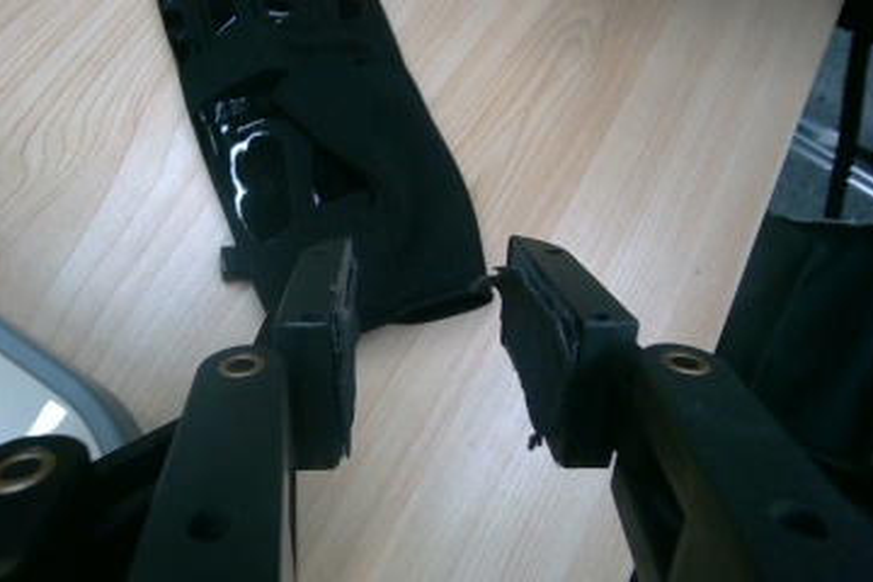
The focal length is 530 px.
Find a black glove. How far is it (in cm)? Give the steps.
Pixel: (326, 151)
Opposite edges: (214, 180), (434, 128)
Size in the image = √((434 - 214)² + (180 - 128)²) = 226 px
True size ≈ 9.2 cm
Depth = focal length × true size / size in the image = 530 × 9.2 / 226 = 21.6 cm
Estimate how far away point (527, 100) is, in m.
0.248
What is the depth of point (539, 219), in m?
0.230
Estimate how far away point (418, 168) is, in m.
0.213
